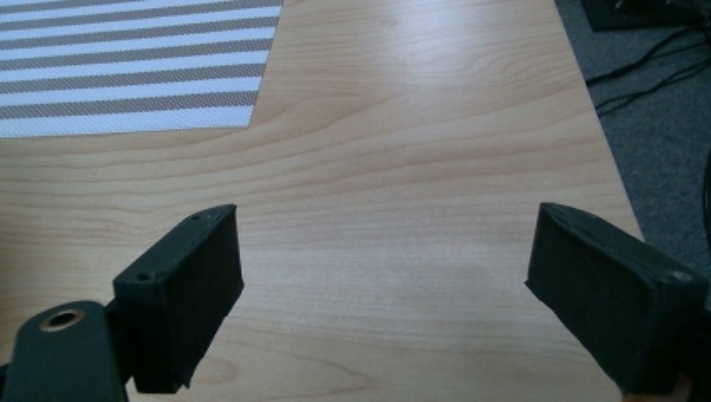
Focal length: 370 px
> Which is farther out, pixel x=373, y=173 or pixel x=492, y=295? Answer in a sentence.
Of pixel x=373, y=173 and pixel x=492, y=295, the one sitting further away is pixel x=373, y=173.
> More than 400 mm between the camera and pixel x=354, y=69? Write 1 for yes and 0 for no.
0
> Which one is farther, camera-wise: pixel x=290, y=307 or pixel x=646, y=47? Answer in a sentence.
Of pixel x=290, y=307 and pixel x=646, y=47, the one farther from the camera is pixel x=646, y=47.
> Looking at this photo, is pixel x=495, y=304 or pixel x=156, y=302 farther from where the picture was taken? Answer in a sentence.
For pixel x=495, y=304 versus pixel x=156, y=302, the deeper object is pixel x=495, y=304.
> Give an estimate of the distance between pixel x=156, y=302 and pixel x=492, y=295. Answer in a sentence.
The distance from pixel x=156, y=302 to pixel x=492, y=295 is 113 mm.
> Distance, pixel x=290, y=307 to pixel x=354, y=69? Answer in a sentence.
Measured point to point, pixel x=290, y=307 and pixel x=354, y=69 are 133 mm apart.
